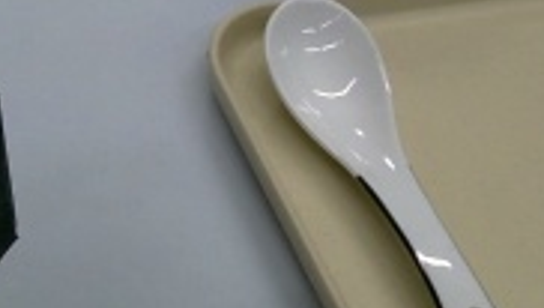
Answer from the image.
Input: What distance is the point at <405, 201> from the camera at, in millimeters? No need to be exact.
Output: 189 millimetres
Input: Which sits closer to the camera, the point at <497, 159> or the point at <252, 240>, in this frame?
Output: the point at <252, 240>
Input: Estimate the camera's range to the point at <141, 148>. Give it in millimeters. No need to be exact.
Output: 198 millimetres
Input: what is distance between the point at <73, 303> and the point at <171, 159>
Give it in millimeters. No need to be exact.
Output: 53 millimetres
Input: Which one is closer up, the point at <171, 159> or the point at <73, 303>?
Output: the point at <73, 303>
